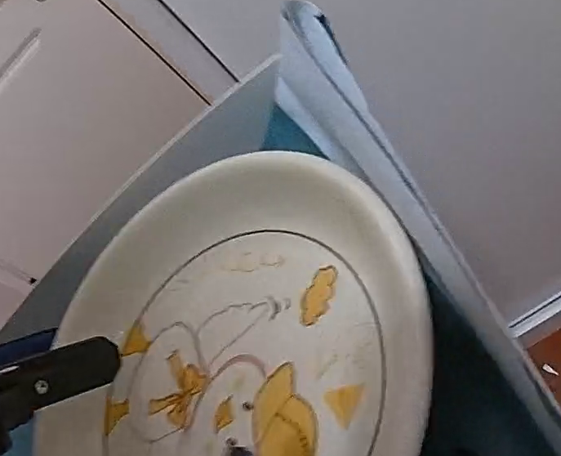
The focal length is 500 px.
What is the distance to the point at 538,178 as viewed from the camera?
554 millimetres

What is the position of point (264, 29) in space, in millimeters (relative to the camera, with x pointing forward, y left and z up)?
(374, 16, 157)

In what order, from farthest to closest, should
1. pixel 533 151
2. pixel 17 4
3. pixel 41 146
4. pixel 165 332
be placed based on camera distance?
pixel 41 146 → pixel 17 4 → pixel 533 151 → pixel 165 332

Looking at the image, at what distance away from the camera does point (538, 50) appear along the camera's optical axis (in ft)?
1.41

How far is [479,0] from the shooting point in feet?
1.27

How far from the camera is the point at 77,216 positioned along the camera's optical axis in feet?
4.36

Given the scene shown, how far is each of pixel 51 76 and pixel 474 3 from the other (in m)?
0.97

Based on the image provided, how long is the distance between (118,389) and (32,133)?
115.6cm

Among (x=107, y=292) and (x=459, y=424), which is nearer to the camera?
(x=459, y=424)

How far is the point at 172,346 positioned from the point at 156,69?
1079 mm

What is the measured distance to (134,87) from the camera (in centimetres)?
113.2

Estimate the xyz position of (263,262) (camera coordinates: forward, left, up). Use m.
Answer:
(0.139, 0.005, -0.009)

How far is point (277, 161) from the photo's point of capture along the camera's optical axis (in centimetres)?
13.7

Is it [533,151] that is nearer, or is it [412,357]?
[412,357]

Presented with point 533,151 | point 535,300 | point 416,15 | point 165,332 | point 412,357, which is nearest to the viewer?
point 412,357

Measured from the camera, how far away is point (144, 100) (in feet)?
3.81

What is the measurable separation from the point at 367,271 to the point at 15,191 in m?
1.32

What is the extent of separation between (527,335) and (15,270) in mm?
1367

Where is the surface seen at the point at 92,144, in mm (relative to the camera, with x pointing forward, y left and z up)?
(1201, 470, 225)

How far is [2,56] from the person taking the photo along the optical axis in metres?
0.98

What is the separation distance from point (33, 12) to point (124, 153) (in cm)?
44.5

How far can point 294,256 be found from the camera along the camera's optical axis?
13.2 centimetres

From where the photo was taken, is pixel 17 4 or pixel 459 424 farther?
pixel 17 4
